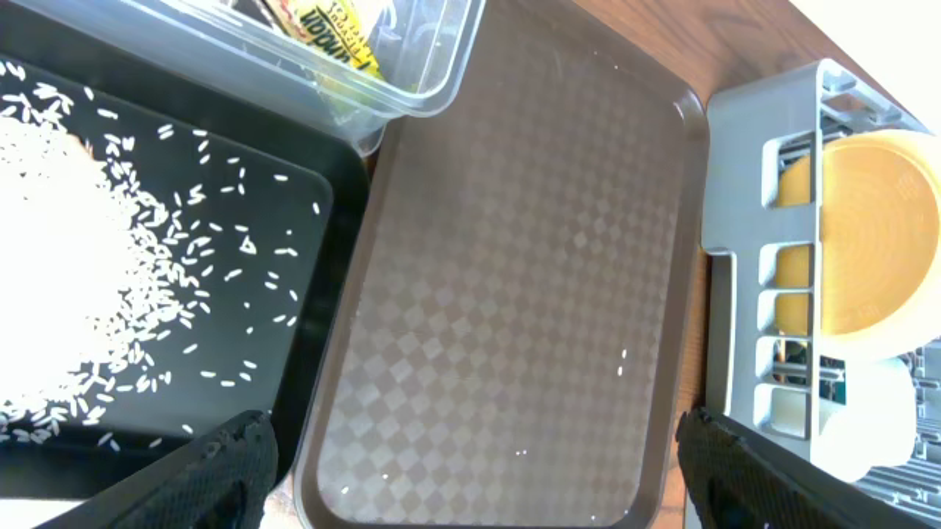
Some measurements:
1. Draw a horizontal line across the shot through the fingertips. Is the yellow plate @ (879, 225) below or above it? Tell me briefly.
In the shot, the yellow plate @ (879, 225) is above the fingertips.
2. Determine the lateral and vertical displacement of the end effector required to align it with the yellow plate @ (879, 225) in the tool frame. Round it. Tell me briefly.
Move 30 centimetres right and 6 centimetres down.
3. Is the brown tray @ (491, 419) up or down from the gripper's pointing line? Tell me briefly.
You'd move down.
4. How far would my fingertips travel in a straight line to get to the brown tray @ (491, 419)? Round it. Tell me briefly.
25 centimetres, roughly.
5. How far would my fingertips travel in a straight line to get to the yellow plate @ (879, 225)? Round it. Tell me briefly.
41 centimetres, roughly.
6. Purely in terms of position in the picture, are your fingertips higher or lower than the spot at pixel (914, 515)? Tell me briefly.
In the picture, the fingertips appear higher than the spot at pixel (914, 515).
